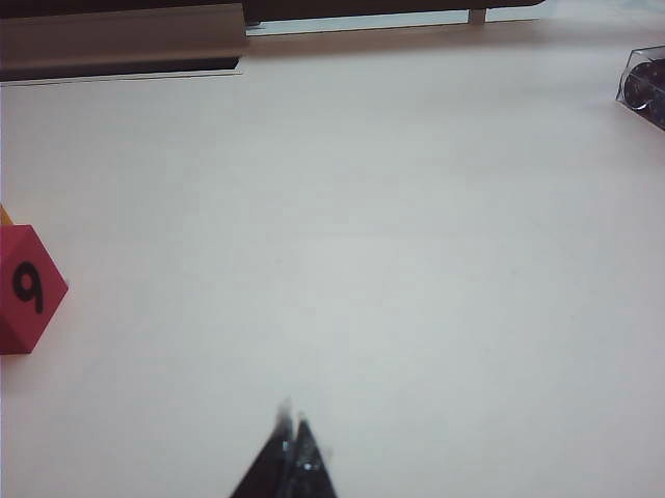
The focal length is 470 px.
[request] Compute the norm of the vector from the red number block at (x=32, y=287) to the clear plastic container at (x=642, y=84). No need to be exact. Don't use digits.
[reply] fifty centimetres
